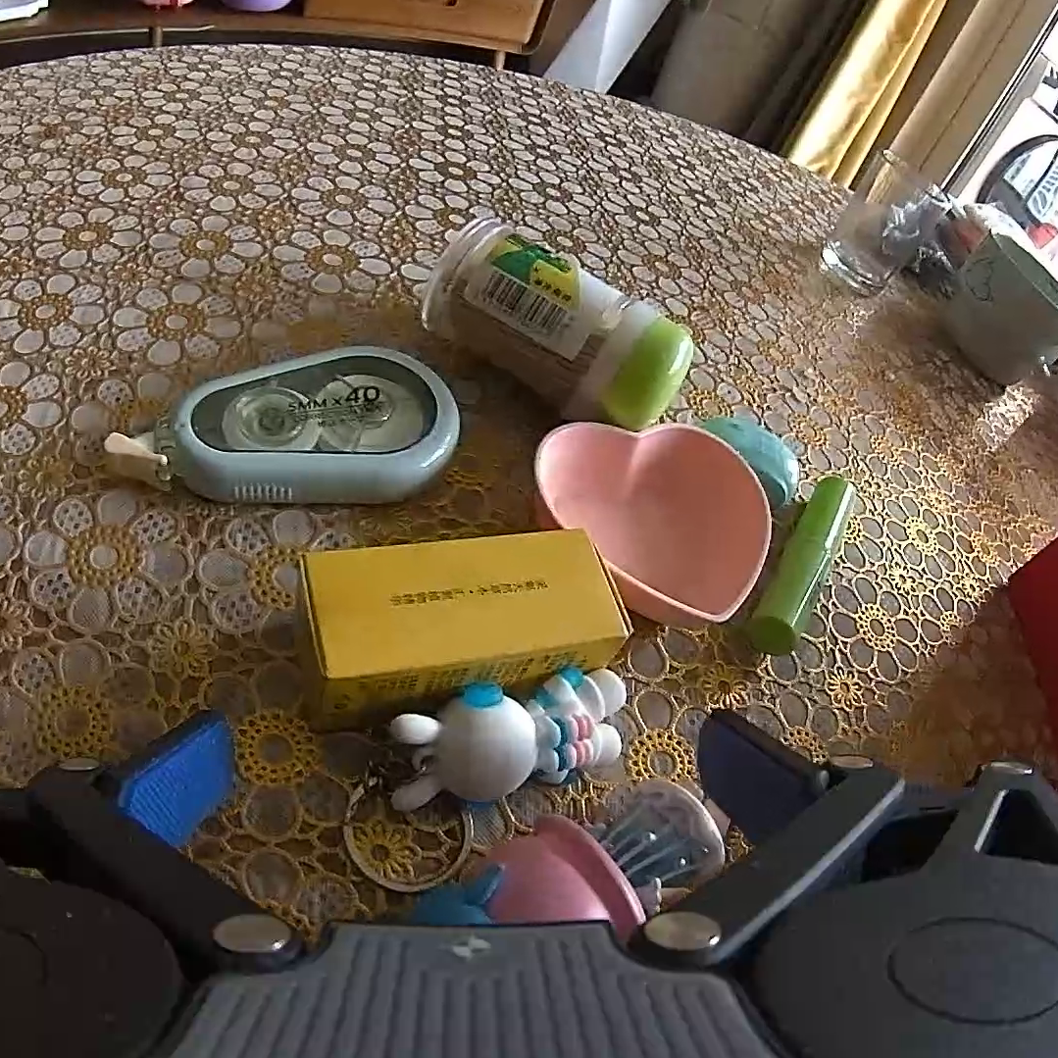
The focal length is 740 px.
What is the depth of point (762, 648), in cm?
20.3
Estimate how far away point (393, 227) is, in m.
0.279
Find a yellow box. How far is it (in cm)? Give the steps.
Pixel: (457, 603)
Edge pixels: (457, 539), (471, 681)
Apparent span = √((471 − 457)² + (681 − 539)²) = 143 px
True span ≈ 3.2 cm
Distance = focal length × true span / apparent span = 740 × 3.2 / 143 = 16.6 cm
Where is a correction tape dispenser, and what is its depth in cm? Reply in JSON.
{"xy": [320, 424], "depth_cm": 19.5}
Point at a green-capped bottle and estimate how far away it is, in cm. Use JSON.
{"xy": [554, 326], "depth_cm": 20.9}
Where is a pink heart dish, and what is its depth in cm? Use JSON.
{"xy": [658, 527], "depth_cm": 21.9}
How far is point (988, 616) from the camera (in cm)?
25.3
